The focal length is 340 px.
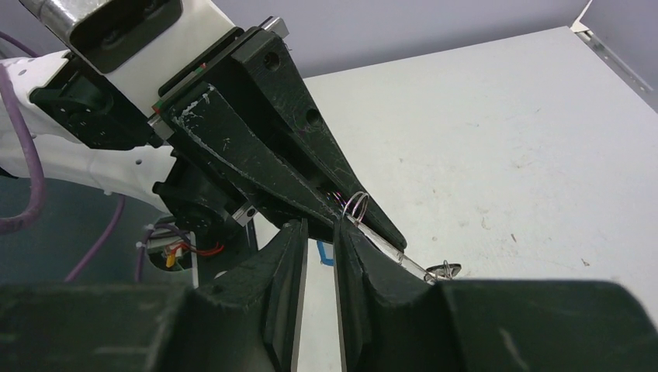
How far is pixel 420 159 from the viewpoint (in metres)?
0.537

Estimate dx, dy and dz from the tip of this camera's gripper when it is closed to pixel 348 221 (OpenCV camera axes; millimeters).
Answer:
(13, -2, 1)

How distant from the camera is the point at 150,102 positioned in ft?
0.485

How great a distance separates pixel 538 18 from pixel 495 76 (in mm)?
191

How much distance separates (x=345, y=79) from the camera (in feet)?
2.084

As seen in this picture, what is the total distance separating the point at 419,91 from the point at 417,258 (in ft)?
1.050

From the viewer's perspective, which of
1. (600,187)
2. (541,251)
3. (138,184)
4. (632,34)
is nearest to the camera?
(138,184)

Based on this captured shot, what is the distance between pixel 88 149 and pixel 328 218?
1.070 feet

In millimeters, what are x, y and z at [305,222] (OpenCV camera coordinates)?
(-10, 17, 156)

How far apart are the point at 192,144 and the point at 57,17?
6.7 cm

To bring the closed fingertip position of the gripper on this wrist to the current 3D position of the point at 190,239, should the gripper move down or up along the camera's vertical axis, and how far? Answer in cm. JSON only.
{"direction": "down", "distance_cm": 5.5}

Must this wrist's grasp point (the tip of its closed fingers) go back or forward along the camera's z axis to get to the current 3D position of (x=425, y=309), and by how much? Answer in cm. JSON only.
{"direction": "back", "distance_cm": 10.9}

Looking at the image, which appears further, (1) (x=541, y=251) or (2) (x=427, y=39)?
(2) (x=427, y=39)

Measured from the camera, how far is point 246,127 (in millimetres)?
148

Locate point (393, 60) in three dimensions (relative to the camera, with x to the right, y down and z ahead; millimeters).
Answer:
(135, -254, 680)

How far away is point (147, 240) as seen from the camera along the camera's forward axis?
0.466 metres

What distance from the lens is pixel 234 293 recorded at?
69mm

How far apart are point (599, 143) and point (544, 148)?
9.4 cm

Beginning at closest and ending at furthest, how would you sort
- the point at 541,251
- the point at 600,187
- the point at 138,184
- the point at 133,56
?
the point at 133,56 → the point at 138,184 → the point at 541,251 → the point at 600,187

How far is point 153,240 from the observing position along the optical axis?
1.524 feet

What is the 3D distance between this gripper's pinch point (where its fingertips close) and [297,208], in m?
0.017

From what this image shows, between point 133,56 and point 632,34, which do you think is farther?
point 632,34

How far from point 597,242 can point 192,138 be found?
1.786 ft

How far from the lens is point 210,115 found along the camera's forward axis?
0.458 feet

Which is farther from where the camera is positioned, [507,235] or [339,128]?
[339,128]

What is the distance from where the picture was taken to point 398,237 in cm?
16.8

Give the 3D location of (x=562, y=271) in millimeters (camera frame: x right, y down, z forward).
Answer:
(311, 114, 440)
